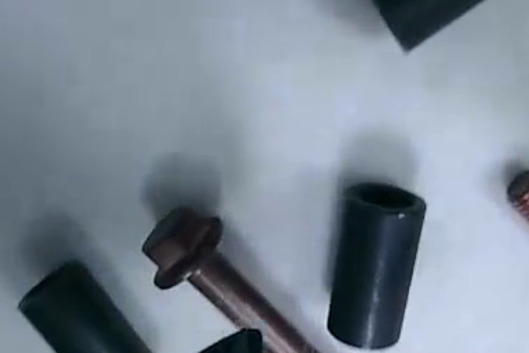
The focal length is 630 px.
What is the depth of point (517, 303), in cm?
15.1
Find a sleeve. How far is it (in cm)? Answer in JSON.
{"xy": [374, 264], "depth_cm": 12.9}
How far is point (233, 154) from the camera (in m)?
0.136
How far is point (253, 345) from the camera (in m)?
0.124
